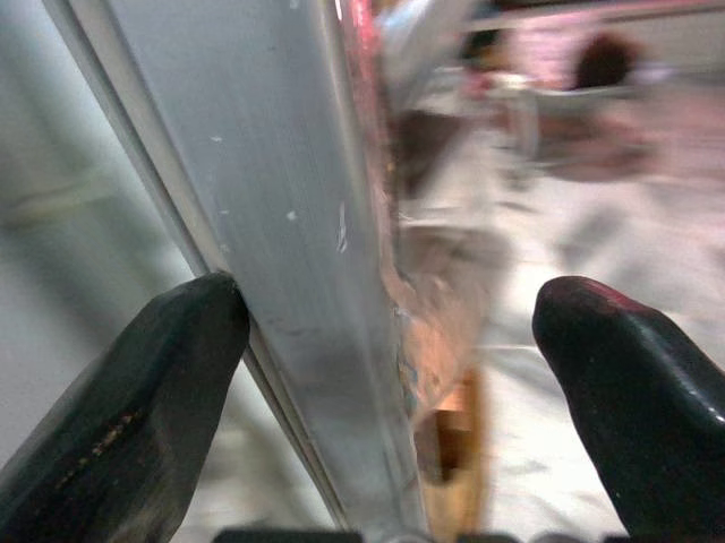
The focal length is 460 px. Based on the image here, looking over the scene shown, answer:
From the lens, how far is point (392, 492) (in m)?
0.17

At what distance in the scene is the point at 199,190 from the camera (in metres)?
0.08

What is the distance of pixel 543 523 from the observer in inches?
30.78

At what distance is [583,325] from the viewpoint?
0.09 m

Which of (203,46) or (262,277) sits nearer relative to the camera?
(203,46)

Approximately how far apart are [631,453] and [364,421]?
0.248 feet

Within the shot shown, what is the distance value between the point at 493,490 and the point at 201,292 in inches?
34.38

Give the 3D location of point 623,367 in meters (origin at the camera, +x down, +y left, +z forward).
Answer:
(0.015, -0.041, 0.073)

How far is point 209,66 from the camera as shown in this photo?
6.7cm

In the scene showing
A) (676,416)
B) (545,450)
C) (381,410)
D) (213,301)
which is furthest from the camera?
(545,450)

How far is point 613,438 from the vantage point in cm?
7.3

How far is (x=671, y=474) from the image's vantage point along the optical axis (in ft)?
0.20

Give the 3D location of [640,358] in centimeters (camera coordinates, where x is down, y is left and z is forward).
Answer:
(1.3, -4.2, 7.0)

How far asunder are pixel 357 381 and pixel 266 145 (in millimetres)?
65

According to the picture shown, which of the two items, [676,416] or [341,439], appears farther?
[341,439]

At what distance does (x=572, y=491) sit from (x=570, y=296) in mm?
875

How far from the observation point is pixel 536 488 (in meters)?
0.82

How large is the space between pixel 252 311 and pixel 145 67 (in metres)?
0.05

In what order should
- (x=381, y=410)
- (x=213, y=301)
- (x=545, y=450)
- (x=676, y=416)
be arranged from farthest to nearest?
(x=545, y=450)
(x=381, y=410)
(x=213, y=301)
(x=676, y=416)

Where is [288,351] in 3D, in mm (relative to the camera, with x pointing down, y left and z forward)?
(18, 18, 107)

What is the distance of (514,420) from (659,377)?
91.4 centimetres

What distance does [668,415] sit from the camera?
62mm

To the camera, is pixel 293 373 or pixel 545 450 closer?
pixel 293 373
